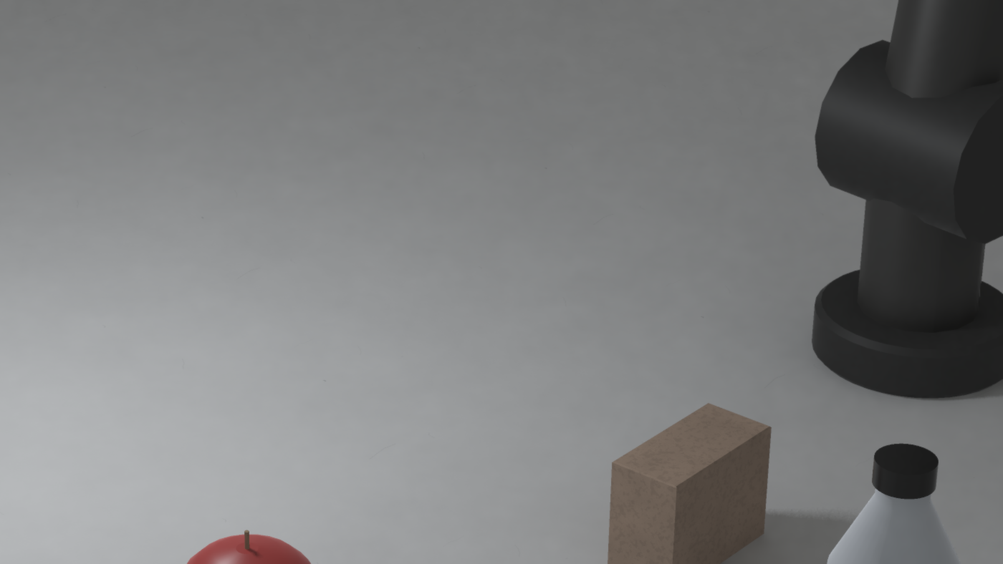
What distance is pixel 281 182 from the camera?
81.37 inches

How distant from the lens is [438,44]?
233.2 centimetres

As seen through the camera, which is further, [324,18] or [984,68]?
[324,18]

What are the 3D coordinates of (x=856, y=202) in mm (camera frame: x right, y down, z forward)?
(262, -58, 2054)

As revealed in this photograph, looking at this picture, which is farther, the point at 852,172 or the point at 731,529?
the point at 852,172

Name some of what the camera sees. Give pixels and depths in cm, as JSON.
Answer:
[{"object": "box", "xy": [690, 491], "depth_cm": 153.8}]

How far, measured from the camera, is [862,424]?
174.5 centimetres

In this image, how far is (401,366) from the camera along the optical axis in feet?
5.917

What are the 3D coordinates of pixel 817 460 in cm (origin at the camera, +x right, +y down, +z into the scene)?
(19.3, 10.9, 170.2)

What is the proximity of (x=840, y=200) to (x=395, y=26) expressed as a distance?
1.597 feet

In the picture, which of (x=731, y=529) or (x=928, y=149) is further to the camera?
(x=928, y=149)

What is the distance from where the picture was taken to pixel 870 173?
175.1 cm

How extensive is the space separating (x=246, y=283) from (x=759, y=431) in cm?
46.6

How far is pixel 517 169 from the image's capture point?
2.097m

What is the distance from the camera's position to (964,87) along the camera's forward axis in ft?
5.639

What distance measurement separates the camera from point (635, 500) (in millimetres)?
1548

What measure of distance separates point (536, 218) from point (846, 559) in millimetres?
738

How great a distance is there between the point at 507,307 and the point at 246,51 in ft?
1.705
